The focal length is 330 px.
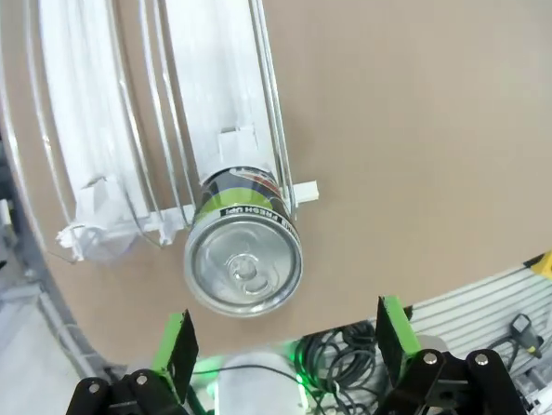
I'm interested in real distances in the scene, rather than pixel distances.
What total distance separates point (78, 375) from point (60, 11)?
5.757 ft

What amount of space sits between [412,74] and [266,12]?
14.0cm

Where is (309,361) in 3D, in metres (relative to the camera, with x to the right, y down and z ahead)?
(0.055, 0.247, 0.500)

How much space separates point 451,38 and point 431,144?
0.355 ft

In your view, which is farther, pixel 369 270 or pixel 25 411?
pixel 25 411

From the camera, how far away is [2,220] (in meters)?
1.020

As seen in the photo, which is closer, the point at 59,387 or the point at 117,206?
the point at 117,206

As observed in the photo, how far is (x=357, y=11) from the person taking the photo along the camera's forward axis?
0.250 metres

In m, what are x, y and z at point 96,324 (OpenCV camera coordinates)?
(-0.200, 0.128, 0.321)

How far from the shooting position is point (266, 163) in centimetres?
27.8

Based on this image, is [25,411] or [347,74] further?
[25,411]

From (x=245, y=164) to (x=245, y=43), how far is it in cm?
9.9

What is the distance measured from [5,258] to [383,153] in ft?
4.781

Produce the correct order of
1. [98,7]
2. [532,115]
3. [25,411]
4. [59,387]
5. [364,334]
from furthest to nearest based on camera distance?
[59,387] > [25,411] > [364,334] > [532,115] > [98,7]

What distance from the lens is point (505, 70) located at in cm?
27.8

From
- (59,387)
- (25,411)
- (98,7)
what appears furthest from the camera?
(59,387)

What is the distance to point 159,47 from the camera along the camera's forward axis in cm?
24.1

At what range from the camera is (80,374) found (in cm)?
137.7

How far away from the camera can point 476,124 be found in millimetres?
295

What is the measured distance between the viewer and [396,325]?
11.4 centimetres

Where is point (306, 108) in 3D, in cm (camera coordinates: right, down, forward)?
(2.5, -8.3, 27.4)

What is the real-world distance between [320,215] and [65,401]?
5.484 feet

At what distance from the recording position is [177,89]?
0.835ft
